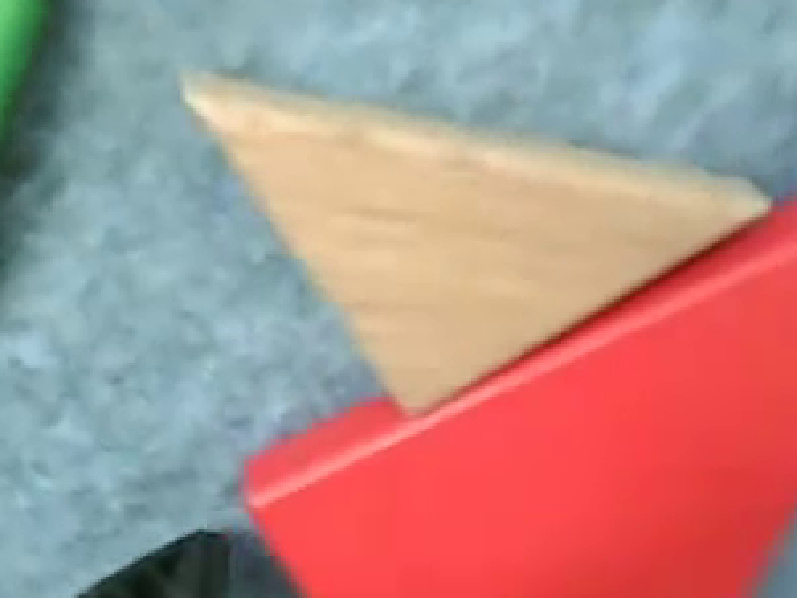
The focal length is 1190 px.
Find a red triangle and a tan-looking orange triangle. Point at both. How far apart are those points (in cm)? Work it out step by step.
Red triangle: at (530, 556), depth ≈ 11.3 cm
Tan-looking orange triangle: at (462, 244), depth ≈ 9.9 cm
Gap in the image plane ≈ 3.0 cm
Depth gap = 11.3 - 9.9 = 1.4 cm
Straight-line distance = √(gap in the image plane² + depth gap²) = √(3.0² + 1.4²) = 3.3 cm
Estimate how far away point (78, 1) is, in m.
0.099
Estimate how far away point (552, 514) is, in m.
0.111
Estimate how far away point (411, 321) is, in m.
0.102
